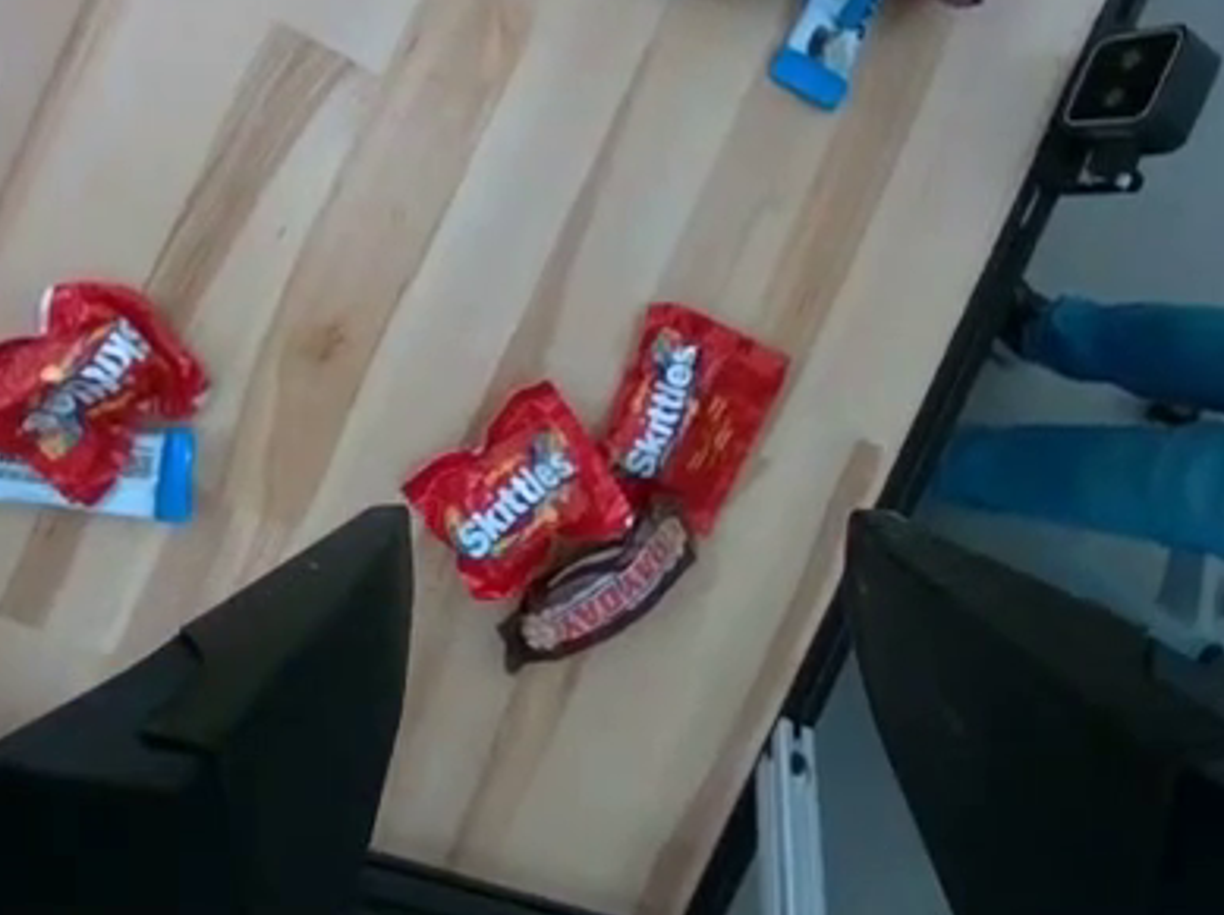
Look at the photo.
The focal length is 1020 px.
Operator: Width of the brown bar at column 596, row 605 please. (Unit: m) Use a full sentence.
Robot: The brown bar at column 596, row 605 is approximately 0.034 m in width.
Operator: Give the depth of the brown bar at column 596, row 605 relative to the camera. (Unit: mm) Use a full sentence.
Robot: The distance from the camera to the brown bar at column 596, row 605 is 393 mm.
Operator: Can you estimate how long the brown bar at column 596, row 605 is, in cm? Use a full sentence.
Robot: The object referred to as the brown bar at column 596, row 605 is roughly 8.7 cm long.
